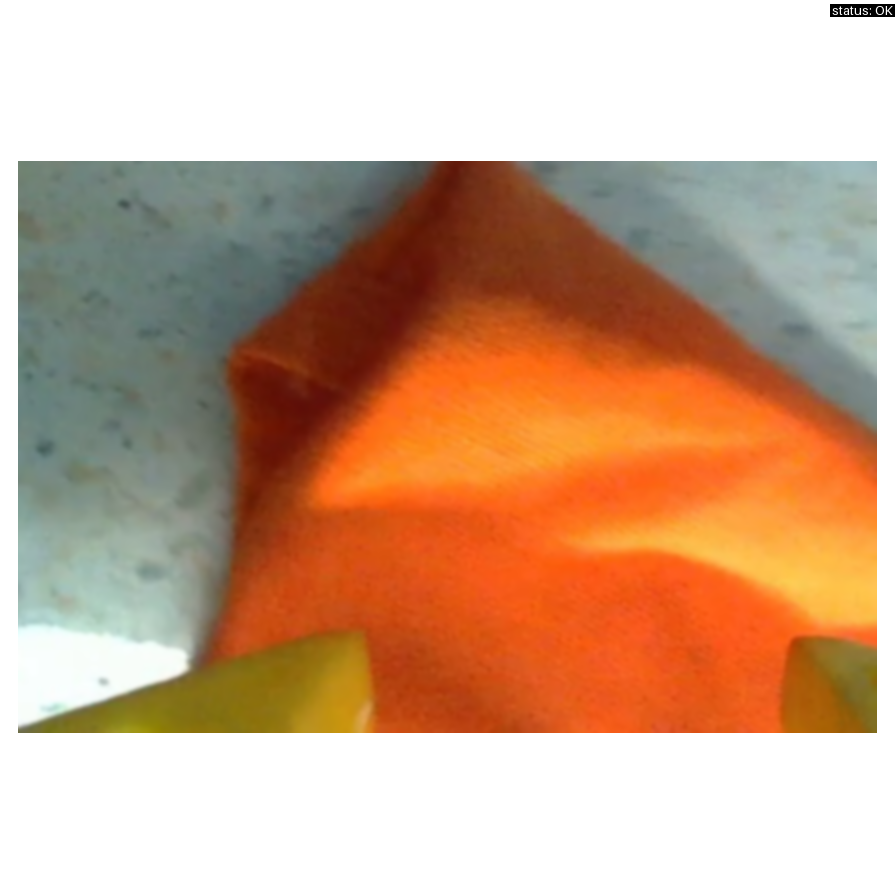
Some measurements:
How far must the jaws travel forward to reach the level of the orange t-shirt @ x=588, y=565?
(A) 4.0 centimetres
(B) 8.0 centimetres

A

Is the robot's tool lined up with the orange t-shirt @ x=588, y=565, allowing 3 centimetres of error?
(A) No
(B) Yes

B

